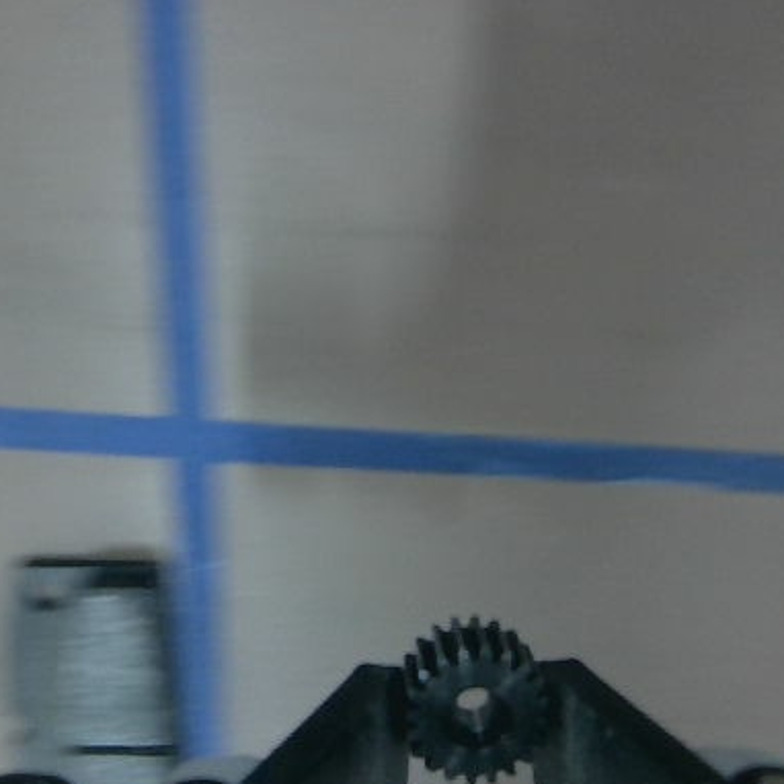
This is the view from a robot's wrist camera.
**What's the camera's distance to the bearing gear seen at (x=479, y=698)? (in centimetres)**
I'd estimate 13.1 cm.

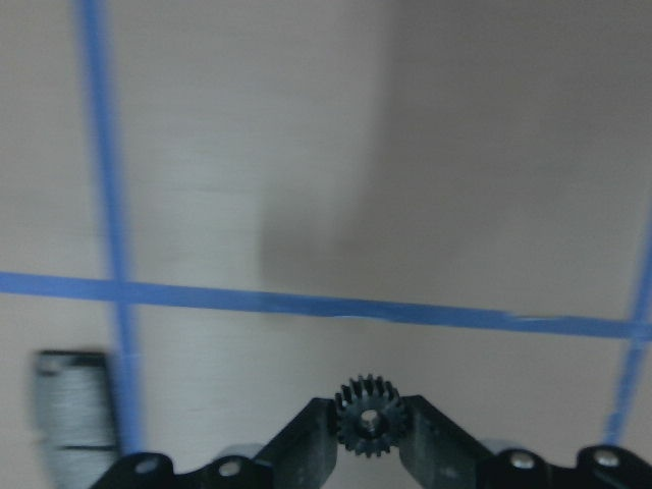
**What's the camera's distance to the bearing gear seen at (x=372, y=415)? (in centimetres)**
I'd estimate 13.9 cm.

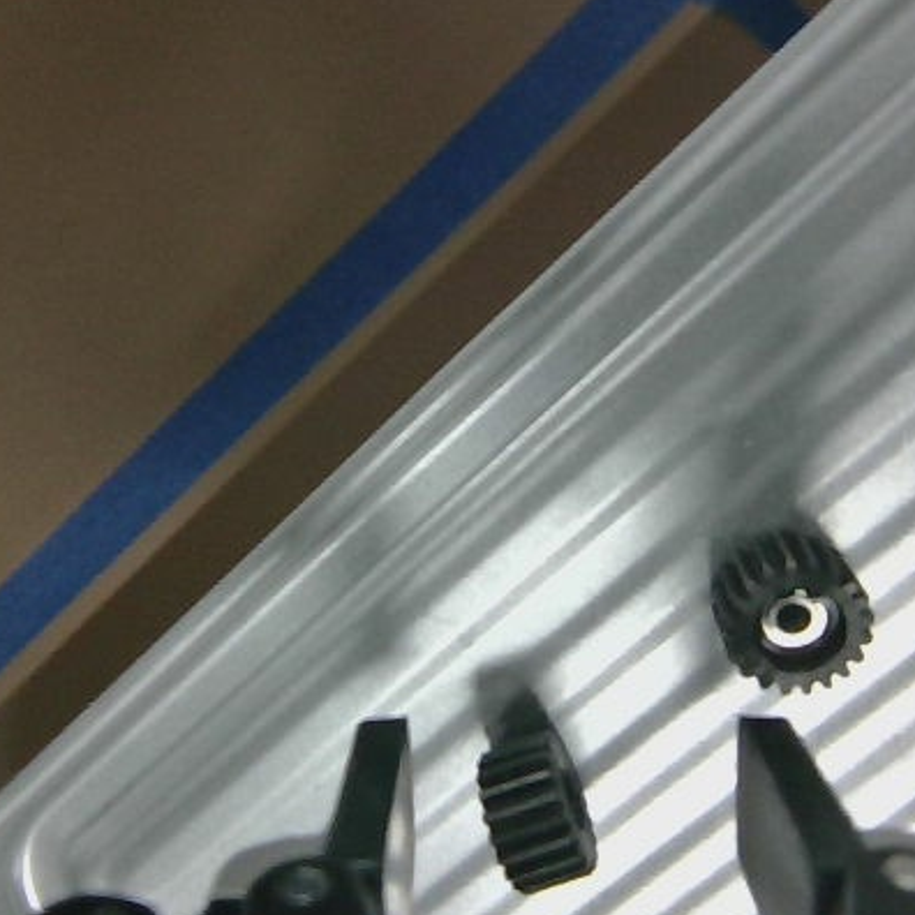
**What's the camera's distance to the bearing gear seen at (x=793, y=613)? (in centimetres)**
I'd estimate 15.7 cm.

